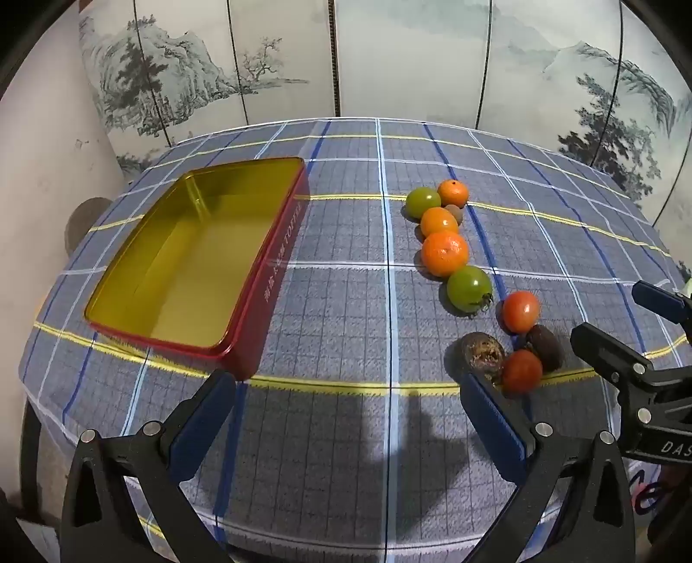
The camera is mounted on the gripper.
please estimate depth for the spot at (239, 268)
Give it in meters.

0.238 meters.

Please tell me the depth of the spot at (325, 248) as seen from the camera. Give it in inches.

Around 9.8 inches.

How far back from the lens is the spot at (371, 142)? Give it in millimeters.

Its depth is about 408 millimeters.

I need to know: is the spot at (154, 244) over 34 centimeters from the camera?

No.

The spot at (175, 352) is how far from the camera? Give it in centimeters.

About 14.0 centimeters.

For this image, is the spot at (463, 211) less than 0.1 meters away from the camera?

No.

